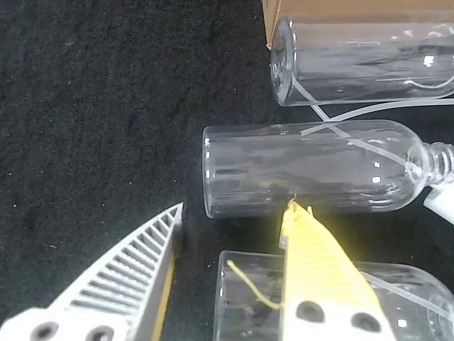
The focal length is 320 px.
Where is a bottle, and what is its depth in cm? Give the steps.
Location: (345, 166)
Edges: (326, 123), (330, 209)
Size in pixels = sqrt((330 - 326)^2 + (209 - 123)^2) = 86 px
Real size: about 4.0 cm
Depth = focal length * real size / size in pixels = 320 * 4.0 / 86 = 14.9 cm
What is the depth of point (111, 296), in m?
0.084
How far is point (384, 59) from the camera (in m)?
0.148
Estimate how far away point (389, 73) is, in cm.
14.9
